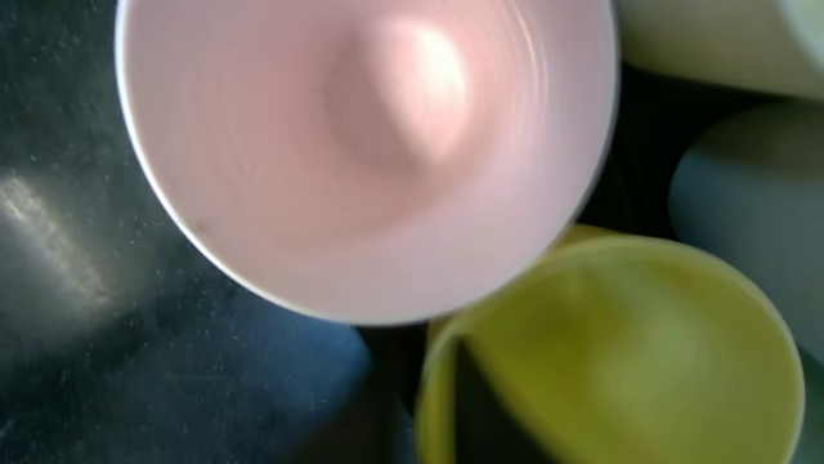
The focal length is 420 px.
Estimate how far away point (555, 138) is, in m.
0.072
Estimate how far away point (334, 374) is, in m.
0.177
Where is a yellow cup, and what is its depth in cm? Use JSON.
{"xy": [631, 347], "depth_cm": 13.7}
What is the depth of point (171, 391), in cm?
7.6
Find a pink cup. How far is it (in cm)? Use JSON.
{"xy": [370, 134], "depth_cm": 13.7}
